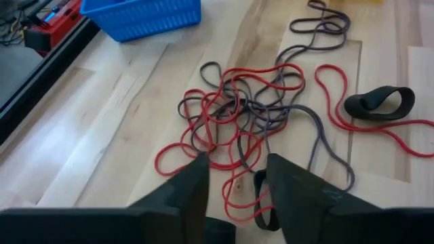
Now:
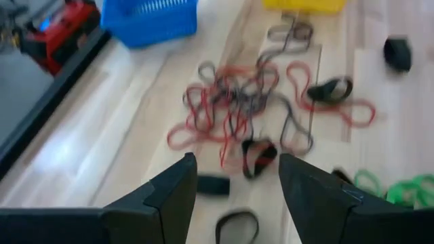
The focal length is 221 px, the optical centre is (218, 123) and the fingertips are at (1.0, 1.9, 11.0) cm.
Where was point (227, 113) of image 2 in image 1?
[235, 130]
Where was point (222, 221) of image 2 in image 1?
out of view
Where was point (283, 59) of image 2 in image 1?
[311, 58]
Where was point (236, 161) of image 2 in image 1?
[245, 201]
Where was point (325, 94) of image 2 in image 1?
[369, 108]
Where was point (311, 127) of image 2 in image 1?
[351, 155]
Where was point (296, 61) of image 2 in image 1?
[327, 62]
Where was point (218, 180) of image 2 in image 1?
[222, 226]
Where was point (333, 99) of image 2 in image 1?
[382, 115]
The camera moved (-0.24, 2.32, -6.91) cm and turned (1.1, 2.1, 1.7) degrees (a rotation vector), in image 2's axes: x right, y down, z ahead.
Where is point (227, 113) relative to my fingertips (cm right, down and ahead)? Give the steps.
Same point in image 1: (235, 130)
Lens distortion: small
Corrected for the turn = (235, 130) rotated by (-1.1, -2.1, -1.7) degrees = (227, 134)
Disparity in y = 134 − 113 = 21 px
Pixels from centre = 134 − 123 = 11 px
Depth = (focal length × move down − pixels from centre × move ahead) ÷ disparity = (221 × 2.32 − 11 × (-6.91)) ÷ 21 = (512.72 − (-76.01)) ÷ 21 = 588.73 ÷ 21 = 28.0 cm
Right of the camera = (x − centre x) × depth ÷ focal length = (227 − 218) × 28.0 ÷ 221 = 1.1 cm
Down from the camera = (y − centre y) × depth ÷ focal length = (113 − 123) × 28.0 ÷ 221 = -1.3 cm
From the fingertips = (right, down, depth) − fingertips = (1.1, -1.3, 28.0) − (1.0, 1.9, 11.0) = (0.1, -3.2, 17.0) cm
Between the fingers? no
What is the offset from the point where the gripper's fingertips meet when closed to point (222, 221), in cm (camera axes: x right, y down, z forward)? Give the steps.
Same point in image 1: out of view, so can't triangulate
Depth by eye ≈ 21.6 cm
Right of the camera = (x − centre x) × depth ÷ focal length = (222 − 218) × 21.6 ÷ 221 = 0.4 cm
Down from the camera = (y − centre y) × depth ÷ focal length = (221 − 123) × 21.6 ÷ 221 = 9.6 cm
From the fingertips = (right, down, depth) − fingertips = (0.4, 9.6, 21.6) − (1.0, 1.9, 11.0) = (-0.6, 7.7, 10.6) cm
Between the fingers? no
